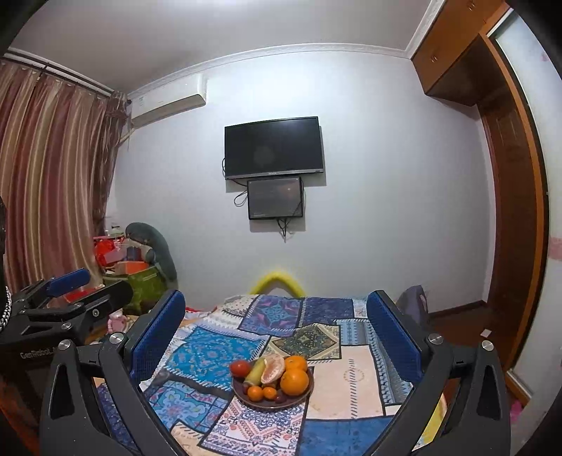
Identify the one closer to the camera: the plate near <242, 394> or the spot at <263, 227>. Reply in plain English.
The plate near <242, 394> and the spot at <263, 227> differ in depth, and the closer of them is the plate near <242, 394>.
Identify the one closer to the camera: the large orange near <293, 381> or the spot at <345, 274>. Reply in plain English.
The large orange near <293, 381> and the spot at <345, 274> differ in depth, and the closer of them is the large orange near <293, 381>.
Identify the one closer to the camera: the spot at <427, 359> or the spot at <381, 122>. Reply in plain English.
The spot at <427, 359> and the spot at <381, 122> differ in depth, and the closer of them is the spot at <427, 359>.
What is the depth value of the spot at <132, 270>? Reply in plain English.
The camera sees the spot at <132, 270> at a depth of 1.39 meters.
